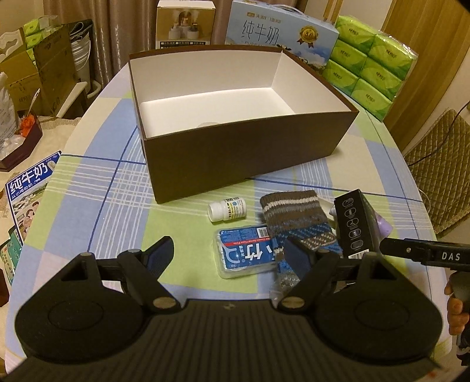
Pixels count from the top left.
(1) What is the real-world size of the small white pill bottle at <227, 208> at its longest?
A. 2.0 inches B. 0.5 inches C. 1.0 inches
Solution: A
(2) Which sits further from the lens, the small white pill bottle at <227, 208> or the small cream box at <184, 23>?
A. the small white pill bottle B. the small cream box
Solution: B
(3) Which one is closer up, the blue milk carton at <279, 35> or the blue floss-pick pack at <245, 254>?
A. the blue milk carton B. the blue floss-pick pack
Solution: B
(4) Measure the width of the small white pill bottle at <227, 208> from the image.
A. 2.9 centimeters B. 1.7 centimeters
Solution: A
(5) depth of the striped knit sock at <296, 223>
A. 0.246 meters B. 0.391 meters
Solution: A
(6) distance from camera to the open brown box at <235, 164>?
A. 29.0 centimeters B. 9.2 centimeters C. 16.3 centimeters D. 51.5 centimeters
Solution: A
